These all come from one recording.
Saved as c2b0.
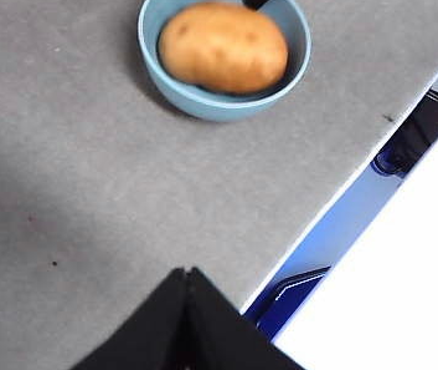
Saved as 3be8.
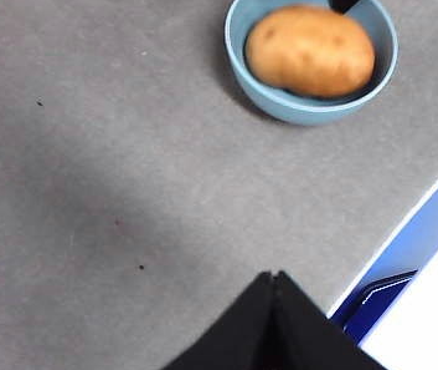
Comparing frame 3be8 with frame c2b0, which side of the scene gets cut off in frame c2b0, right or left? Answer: Left
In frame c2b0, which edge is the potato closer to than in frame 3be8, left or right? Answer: Left
